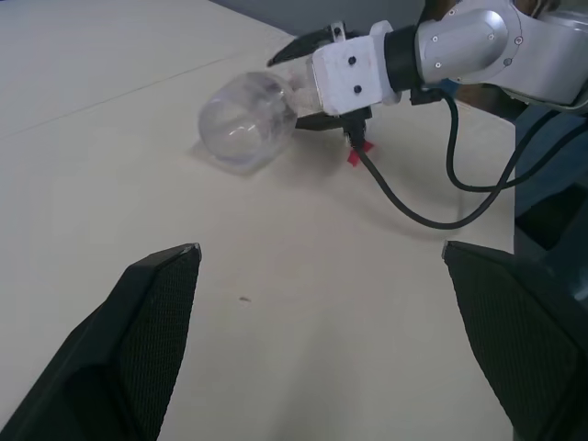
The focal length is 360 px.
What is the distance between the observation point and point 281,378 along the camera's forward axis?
0.186 meters

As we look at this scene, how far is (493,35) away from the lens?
239mm

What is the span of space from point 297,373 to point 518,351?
0.137 meters

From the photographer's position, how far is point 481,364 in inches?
3.31

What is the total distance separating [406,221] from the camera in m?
0.312

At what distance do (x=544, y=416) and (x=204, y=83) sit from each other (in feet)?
1.366

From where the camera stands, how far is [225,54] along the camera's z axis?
0.477m

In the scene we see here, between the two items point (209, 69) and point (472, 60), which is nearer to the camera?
point (472, 60)

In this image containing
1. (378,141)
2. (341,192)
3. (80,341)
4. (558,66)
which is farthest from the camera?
(378,141)

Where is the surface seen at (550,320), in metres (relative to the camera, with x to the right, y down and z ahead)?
(0.045, 0.017, 0.062)

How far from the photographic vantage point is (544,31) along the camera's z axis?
237 mm

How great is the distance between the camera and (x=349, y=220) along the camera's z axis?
0.296 metres

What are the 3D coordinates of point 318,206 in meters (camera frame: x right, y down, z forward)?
(0.020, -0.014, 0.300)

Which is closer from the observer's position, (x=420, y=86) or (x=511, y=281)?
(x=511, y=281)

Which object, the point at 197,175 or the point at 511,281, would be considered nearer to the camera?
the point at 511,281

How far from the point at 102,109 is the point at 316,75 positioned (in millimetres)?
197

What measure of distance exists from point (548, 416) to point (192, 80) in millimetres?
422

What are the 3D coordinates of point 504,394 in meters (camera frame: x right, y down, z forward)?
(0.044, 0.036, 0.076)

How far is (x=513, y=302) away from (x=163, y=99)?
0.362 metres

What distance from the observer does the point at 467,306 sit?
91 mm

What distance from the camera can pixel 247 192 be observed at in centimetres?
28.9

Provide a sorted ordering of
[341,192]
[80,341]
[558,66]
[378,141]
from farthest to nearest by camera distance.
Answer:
[378,141]
[341,192]
[558,66]
[80,341]

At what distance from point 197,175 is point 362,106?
13.7 cm
